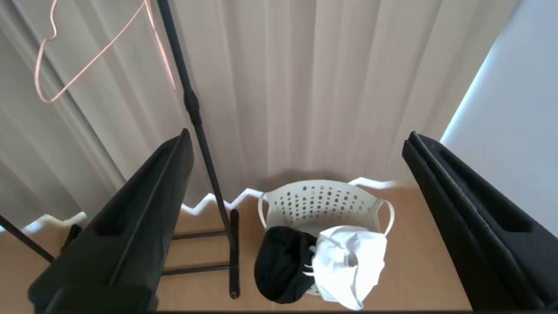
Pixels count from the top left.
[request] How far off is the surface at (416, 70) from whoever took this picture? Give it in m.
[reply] 1.066m
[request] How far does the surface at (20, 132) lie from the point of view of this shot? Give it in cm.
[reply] 98.6cm
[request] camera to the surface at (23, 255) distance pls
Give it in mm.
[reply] 1350mm
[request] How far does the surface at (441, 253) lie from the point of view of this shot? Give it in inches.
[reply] 52.3in
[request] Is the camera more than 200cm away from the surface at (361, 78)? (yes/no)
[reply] no
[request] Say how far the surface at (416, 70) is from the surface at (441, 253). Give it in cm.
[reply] 84.2cm
